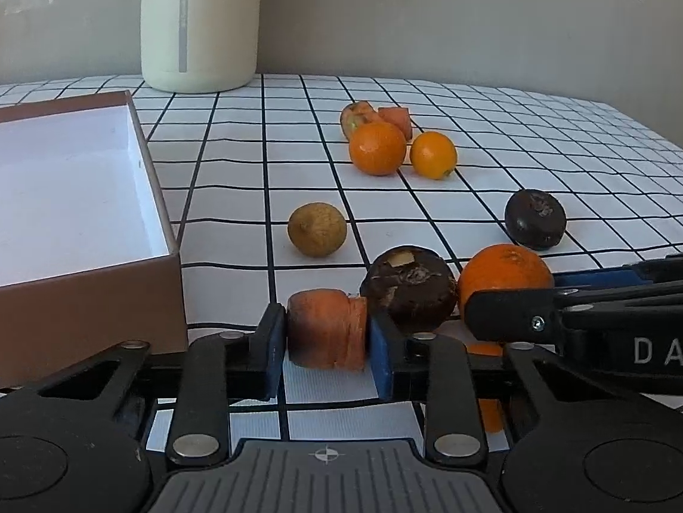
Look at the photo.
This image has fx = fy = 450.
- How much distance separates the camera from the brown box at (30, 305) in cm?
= 11.7
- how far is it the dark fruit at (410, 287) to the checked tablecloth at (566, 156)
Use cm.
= 31.4
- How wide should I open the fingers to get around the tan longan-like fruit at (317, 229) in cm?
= 2.8
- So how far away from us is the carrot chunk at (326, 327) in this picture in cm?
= 13.5
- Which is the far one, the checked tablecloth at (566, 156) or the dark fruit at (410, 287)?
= checked tablecloth
